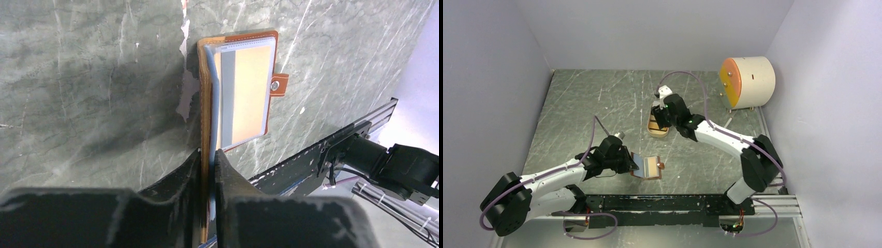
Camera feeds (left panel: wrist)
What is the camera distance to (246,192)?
0.077 m

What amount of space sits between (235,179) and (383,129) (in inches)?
28.53

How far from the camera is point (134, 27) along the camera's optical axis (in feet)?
0.404

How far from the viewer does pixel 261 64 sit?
191mm

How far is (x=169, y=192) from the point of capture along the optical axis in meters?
0.076

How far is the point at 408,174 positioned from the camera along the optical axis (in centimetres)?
34.9

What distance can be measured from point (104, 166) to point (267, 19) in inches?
6.57

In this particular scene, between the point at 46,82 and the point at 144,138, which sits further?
the point at 144,138

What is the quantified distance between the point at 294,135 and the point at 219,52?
18.8 centimetres

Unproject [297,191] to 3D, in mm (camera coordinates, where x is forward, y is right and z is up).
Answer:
(380, 133, -113)

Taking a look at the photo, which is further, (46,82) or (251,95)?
(251,95)

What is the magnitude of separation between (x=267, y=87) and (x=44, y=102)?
0.165m

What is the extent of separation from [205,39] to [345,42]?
0.222 meters

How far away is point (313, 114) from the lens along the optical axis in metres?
0.312

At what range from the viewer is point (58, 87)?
113 millimetres

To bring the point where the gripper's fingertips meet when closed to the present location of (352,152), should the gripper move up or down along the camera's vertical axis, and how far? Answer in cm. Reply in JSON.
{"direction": "down", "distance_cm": 3.4}

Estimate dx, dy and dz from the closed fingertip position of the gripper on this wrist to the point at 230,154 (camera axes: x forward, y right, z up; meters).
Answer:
(0.079, 0.019, -0.011)

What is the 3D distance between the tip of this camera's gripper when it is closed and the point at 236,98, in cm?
6.0

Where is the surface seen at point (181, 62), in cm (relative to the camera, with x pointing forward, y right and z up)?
(15.0, -2.5, 4.3)

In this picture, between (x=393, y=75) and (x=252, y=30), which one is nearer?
(x=252, y=30)

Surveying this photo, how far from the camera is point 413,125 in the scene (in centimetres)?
59.7

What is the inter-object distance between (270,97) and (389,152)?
0.324m

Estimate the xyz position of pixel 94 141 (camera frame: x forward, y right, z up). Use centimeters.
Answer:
(13.6, -7.6, -1.0)

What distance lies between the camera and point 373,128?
55.8 cm

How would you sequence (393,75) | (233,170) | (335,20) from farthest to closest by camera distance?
(393,75) > (335,20) > (233,170)

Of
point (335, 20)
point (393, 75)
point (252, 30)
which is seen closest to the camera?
point (252, 30)

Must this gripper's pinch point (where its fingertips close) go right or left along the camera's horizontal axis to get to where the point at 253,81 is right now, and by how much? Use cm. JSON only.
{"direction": "right", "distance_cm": 3.6}
